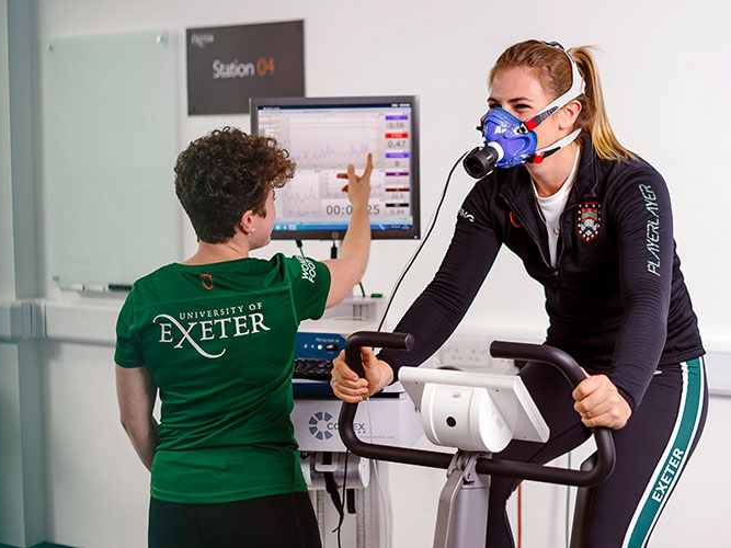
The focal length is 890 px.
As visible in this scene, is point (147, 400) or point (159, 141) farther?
point (159, 141)

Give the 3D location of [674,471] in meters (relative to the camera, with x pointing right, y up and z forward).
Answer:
(0.56, -0.36, 1.63)

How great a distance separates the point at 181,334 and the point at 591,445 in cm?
147

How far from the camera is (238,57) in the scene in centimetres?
297

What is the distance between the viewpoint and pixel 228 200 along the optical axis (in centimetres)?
175

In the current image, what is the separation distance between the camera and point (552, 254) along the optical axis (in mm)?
1760

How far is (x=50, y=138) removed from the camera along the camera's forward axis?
332 cm

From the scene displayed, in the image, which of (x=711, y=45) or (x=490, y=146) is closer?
(x=490, y=146)

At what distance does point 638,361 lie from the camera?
1.32m

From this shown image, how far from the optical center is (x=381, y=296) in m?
2.28

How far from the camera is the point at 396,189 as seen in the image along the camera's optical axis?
227cm

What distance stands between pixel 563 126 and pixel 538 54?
0.15 meters

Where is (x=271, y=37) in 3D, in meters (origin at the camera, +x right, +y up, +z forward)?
(-0.31, 0.78, 2.92)

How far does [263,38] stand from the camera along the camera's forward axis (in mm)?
2933

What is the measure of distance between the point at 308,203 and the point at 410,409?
63 centimetres

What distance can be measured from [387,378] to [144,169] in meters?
1.90

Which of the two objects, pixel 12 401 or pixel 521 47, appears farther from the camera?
pixel 12 401

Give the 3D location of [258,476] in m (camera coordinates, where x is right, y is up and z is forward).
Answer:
(-0.21, -0.39, 1.71)

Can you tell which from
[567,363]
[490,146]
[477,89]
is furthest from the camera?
[477,89]

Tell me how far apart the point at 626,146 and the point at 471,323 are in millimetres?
685

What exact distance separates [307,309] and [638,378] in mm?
716

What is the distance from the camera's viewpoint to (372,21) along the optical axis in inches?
110

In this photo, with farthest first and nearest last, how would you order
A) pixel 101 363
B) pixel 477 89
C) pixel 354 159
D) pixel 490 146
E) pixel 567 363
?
1. pixel 101 363
2. pixel 477 89
3. pixel 354 159
4. pixel 490 146
5. pixel 567 363
